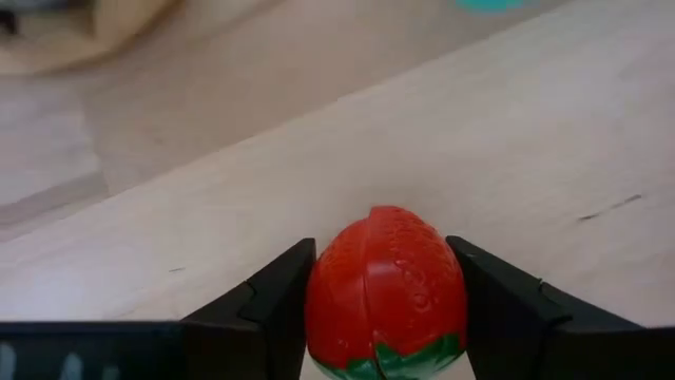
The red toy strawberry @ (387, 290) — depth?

7.5cm.

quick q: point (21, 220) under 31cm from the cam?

Yes.

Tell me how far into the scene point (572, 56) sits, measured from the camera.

12.8cm.

